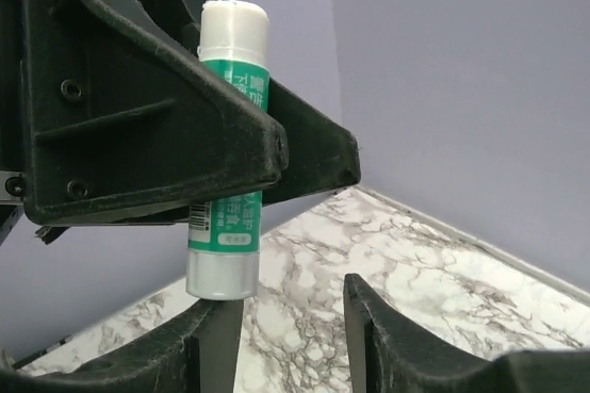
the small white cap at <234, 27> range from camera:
10.2 cm
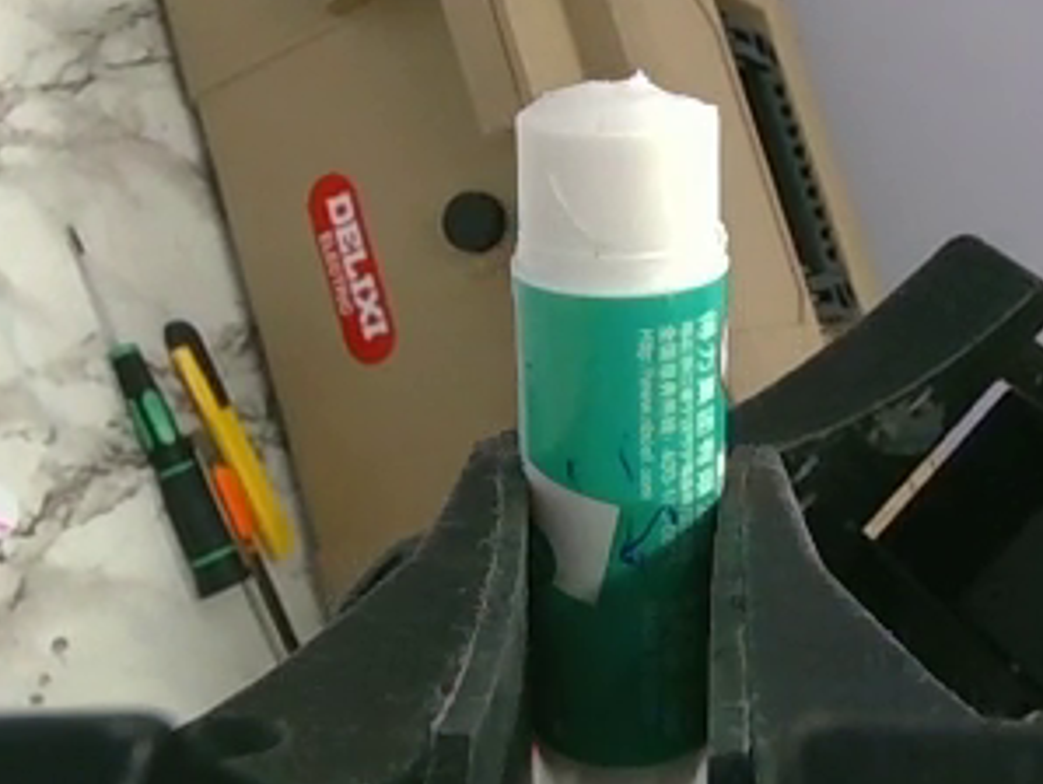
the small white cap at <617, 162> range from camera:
11.4 cm
